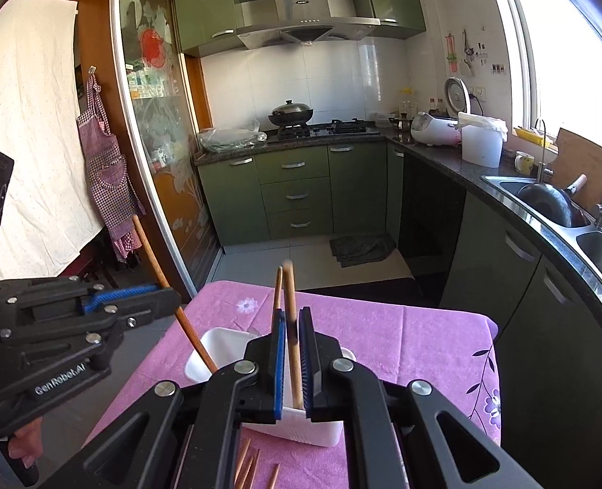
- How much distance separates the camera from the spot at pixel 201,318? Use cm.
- 45 centimeters or so.
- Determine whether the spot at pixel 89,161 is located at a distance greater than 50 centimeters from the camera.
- Yes
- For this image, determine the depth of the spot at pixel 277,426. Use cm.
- 20 centimeters or so.
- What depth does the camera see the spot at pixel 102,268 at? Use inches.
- Depth: 59 inches.
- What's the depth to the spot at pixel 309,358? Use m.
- The camera is 0.08 meters from the spot at pixel 309,358.
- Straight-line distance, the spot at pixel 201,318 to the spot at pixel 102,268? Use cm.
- 168 centimeters
